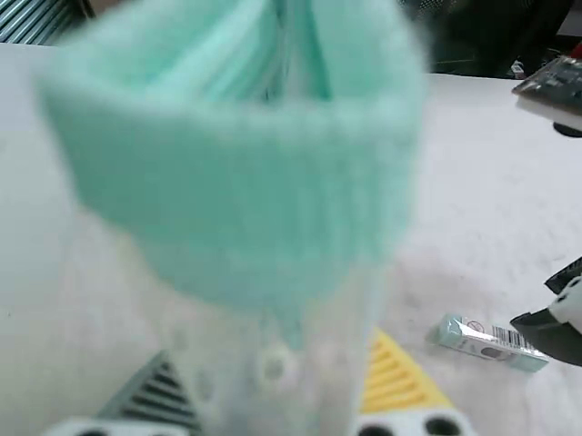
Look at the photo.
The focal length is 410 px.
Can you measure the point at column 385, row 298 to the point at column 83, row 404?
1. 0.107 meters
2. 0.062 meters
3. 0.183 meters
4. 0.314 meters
3
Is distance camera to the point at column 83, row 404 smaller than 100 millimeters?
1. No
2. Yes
1
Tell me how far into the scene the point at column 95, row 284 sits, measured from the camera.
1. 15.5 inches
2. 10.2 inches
2
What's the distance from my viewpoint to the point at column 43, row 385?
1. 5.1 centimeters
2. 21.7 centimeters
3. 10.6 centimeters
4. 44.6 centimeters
2
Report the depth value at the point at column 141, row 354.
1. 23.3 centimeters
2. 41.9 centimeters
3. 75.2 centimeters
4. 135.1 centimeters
1
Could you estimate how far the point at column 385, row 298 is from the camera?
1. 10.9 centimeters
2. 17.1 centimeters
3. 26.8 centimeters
3
